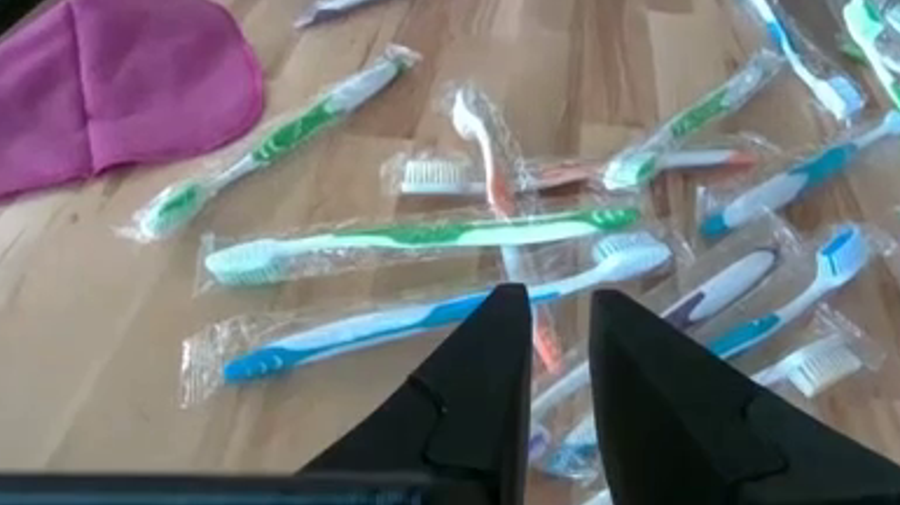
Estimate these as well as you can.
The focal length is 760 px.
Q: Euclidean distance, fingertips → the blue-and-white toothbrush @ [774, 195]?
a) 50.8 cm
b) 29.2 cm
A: b
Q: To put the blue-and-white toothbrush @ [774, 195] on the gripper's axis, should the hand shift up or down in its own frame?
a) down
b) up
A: a
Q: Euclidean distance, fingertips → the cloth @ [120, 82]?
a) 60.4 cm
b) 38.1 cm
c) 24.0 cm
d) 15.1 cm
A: b
